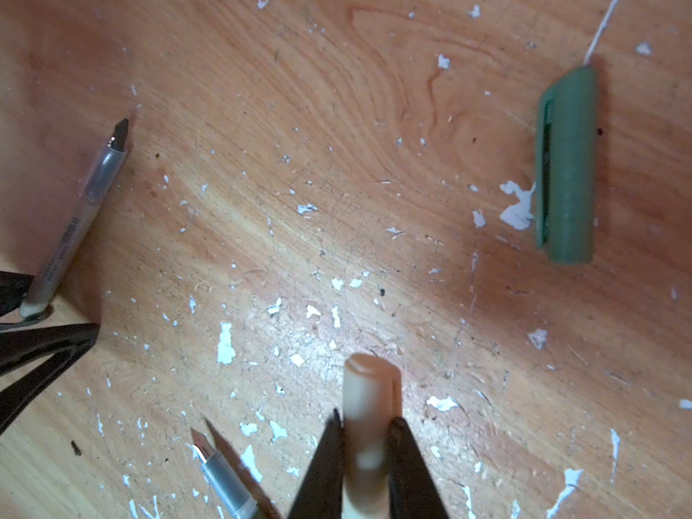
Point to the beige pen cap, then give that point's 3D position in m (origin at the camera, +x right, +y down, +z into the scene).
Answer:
[368,384], at (0.006, 0.028, 0.086)

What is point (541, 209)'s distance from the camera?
11.5cm

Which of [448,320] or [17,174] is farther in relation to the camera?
[17,174]

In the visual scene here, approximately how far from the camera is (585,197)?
0.106m

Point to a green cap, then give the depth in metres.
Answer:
(568, 168), 0.107 metres

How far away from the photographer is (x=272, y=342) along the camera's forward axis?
0.165m

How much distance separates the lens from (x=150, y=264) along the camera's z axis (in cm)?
18.2

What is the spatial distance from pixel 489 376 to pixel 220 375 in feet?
0.408

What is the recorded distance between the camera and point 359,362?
8.7 cm

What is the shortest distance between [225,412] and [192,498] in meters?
0.054

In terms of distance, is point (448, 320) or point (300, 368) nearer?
point (448, 320)

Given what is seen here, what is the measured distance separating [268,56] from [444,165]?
85 millimetres

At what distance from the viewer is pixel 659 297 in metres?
0.113

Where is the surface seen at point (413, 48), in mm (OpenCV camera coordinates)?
(26, -75, 126)

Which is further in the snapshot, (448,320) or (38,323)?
(38,323)

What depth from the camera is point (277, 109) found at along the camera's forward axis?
0.483 ft

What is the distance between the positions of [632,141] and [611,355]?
0.070 metres

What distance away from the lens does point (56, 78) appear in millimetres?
184

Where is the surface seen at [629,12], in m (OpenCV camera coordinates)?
(0.092, -0.074, 0.103)
